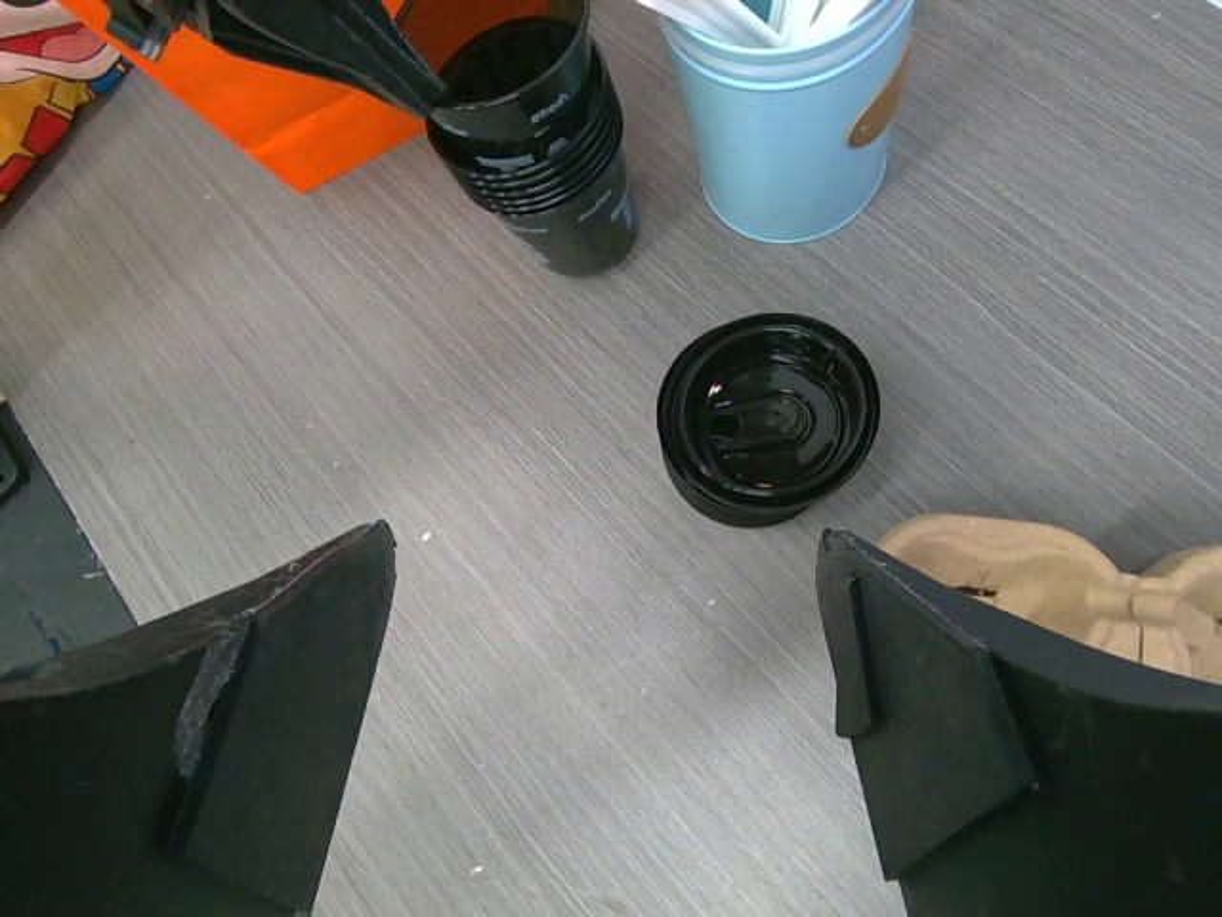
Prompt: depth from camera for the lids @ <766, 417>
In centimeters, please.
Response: 33.0

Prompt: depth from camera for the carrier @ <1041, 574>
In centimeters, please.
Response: 32.6

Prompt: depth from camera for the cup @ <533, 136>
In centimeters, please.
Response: 31.7

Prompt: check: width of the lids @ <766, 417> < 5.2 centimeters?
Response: no

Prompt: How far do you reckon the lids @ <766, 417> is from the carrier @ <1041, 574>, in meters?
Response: 0.139

